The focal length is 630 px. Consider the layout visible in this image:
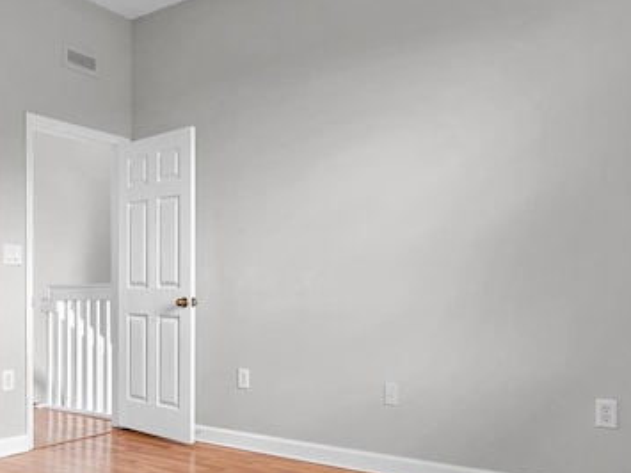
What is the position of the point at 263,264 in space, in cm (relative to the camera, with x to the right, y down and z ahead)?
(-34, 18, 411)

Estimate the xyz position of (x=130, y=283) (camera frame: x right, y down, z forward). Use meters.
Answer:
(-1.35, 0.34, 4.48)

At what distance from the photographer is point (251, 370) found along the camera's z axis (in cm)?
408

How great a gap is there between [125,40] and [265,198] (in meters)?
1.84

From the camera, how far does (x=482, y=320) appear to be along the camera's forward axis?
3.36 m

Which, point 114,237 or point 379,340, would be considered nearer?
point 379,340

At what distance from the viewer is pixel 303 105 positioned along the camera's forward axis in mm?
4041

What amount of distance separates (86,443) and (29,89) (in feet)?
7.86

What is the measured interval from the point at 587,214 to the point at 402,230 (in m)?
0.90

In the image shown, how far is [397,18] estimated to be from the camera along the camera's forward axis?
378 cm

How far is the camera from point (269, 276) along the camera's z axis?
4.08 metres

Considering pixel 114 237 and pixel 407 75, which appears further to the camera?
pixel 114 237

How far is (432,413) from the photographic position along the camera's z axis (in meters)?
3.44

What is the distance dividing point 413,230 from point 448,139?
0.51 metres

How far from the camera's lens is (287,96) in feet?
13.5

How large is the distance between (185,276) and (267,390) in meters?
0.92

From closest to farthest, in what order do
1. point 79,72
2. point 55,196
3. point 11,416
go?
point 11,416 < point 79,72 < point 55,196

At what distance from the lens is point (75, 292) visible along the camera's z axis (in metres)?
5.45

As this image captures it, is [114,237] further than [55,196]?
No

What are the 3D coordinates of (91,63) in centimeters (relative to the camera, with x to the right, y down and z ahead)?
(-162, -125, 452)

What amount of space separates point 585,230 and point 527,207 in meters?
0.28

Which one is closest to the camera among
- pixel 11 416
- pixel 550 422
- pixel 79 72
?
pixel 550 422

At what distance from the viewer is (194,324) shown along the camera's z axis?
165 inches
